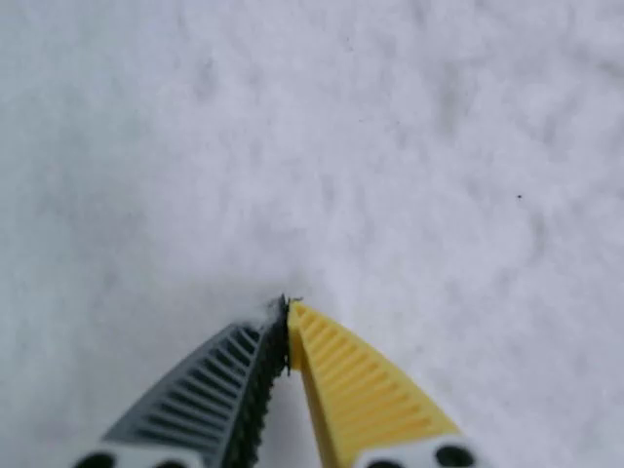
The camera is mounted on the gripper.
### Is the spot at pixel (112, 38) at a shallower depth than the spot at pixel (524, 180)? True or false?
false

### Give me the depth of the spot at pixel (127, 91).
It's 16.5 centimetres away.

### Which is farther from the spot the photo was taken from, the spot at pixel (408, 357) or the spot at pixel (214, 73)?
Probably the spot at pixel (214, 73).

### Of the spot at pixel (164, 27) and the spot at pixel (364, 220), which lies nearer to the camera?
That would be the spot at pixel (364, 220).

### Measure the straight-line distance from the spot at pixel (112, 38) to the spot at pixel (364, 220).
About 12.0 centimetres.

